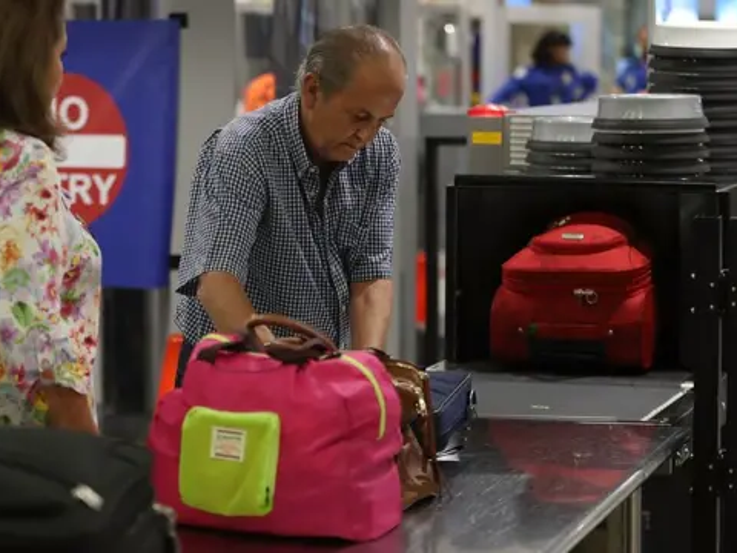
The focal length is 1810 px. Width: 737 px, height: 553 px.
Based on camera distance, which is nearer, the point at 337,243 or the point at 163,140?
the point at 337,243

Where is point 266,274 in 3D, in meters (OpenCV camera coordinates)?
(-0.21, 0.00, 3.71)

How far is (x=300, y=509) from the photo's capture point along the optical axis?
2.62 metres

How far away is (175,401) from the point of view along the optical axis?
8.92 feet

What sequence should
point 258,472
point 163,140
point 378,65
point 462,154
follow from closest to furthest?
point 258,472 → point 378,65 → point 163,140 → point 462,154

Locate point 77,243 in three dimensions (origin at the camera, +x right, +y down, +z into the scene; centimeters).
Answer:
(-45, -5, 279)

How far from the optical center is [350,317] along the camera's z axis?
3.84 metres

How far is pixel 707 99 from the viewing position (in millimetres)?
4724

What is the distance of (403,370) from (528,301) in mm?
1134

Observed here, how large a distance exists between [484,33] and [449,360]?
435 inches

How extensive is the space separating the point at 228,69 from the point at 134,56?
0.41 metres

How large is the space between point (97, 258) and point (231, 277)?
68 cm

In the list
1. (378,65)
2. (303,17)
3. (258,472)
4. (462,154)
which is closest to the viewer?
(258,472)

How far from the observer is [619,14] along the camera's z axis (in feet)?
59.3

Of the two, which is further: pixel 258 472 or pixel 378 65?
pixel 378 65

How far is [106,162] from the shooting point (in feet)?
19.3

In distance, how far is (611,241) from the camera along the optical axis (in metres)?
4.02

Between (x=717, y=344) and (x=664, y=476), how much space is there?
289 mm

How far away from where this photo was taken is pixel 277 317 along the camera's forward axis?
272 cm

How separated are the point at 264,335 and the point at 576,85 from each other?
34.7 feet

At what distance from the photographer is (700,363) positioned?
11.8ft

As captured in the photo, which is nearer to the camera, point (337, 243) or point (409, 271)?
point (337, 243)

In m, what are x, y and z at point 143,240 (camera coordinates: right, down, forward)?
(-0.73, -0.12, 5.88)
